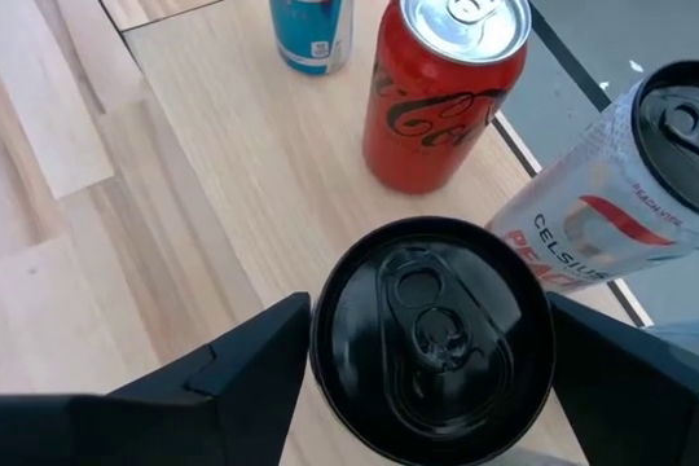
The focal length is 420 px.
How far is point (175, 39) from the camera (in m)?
0.284
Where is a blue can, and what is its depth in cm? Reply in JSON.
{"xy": [311, 21], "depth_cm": 24.4}
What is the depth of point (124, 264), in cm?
27.8
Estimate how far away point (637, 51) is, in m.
1.551
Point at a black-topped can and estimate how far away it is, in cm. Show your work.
Location: (432, 342)
Edge pixels: (311, 341), (553, 341)
Size in pixels = 553 - 311 = 242 px
Physical size ~ 5.4 cm
Distance from the camera = focal length * physical size / size in pixels = 420 * 5.4 / 242 = 9.4 cm
